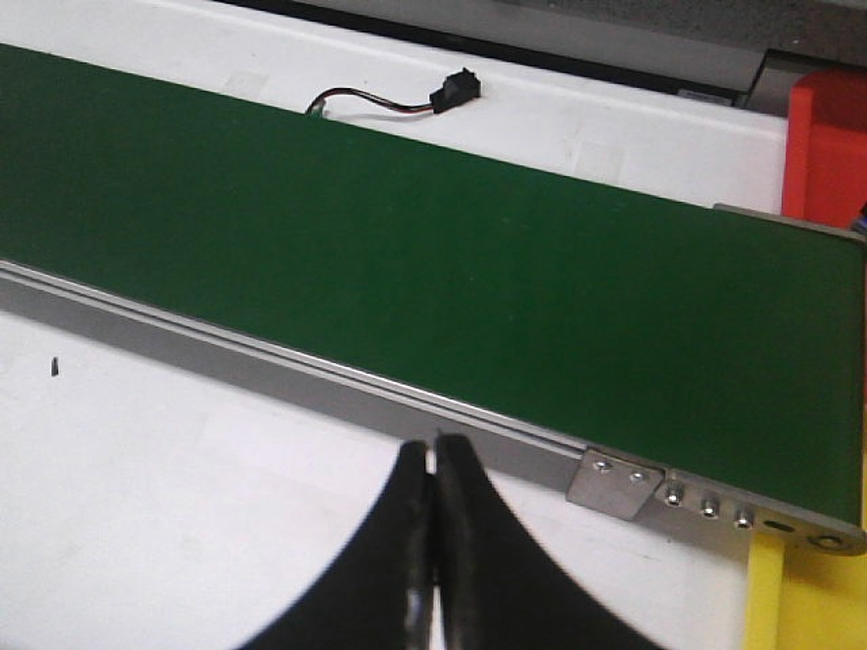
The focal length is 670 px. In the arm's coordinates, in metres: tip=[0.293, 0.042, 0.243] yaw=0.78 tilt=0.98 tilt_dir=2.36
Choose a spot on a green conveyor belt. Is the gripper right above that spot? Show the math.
Green conveyor belt: pixel (679, 335)
Going straight down, the gripper lands at: (451, 649)
Offset right in the picture ≈ 0.110 m
Offset up in the picture ≈ 0.131 m
Picture right, in the arm's axes = (cos(yaw), sin(yaw)) = (cos(0.78), sin(0.78)) = (0.711, 0.703)
Picture up, in the arm's axes = (-sin(yaw), cos(yaw)) = (-0.703, 0.711)
Move = offset right × picture right + offset up × picture up = 0.110 × (0.711, 0.703) + 0.131 × (-0.703, 0.711) = (-0.014, 0.170) m
New position = tip + move = (0.293, 0.042) + (-0.014, 0.170) = (0.279, 0.212) m
Length of the move = √((-0.014)² + 0.170²) = 0.171 m
Lined up (within 0.02 m)? 0.171 ≥ 0.02, so no
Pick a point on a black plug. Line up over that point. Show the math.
Black plug: pixel (462, 87)
Going straight down, the gripper lands at: (451, 649)
Offset right in the picture ≈ 0.018 m
Offset up in the picture ≈ 0.383 m
Picture right, in the arm's axes = (cos(yaw), sin(yaw)) = (cos(0.78), sin(0.78)) = (0.711, 0.703)
Picture up, in the arm's axes = (-sin(yaw), cos(yaw)) = (-0.703, 0.711)
Move = offset right × picture right + offset up × picture up = 0.018 × (0.711, 0.703) + 0.383 × (-0.703, 0.711) = (-0.256, 0.285) m
New position = tip + move = (0.293, 0.042) + (-0.256, 0.285) = (0.037, 0.327) m
Length of the move = √((-0.256)² + 0.285²) = 0.383 m
Already lined up (within 0.02 m)? 0.383 ≥ 0.02, so no
